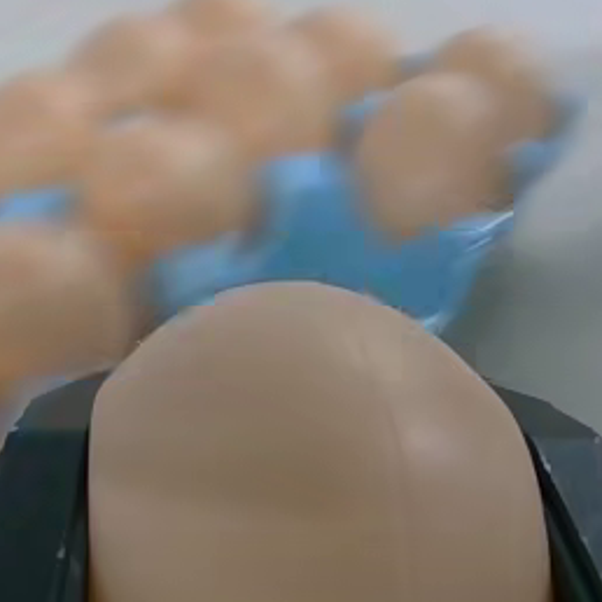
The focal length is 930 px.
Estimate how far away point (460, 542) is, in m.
0.063
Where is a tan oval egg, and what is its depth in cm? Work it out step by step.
Pixel: (313, 575)
Endpoints: (89, 593), (551, 593)
Apparent span = 551 - 89 = 462 px
Physical span ≈ 3.3 cm
Distance from the camera = focal length × physical span / apparent span = 930 × 3.3 / 462 = 6.6 cm
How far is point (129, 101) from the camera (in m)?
0.243
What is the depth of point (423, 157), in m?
0.209
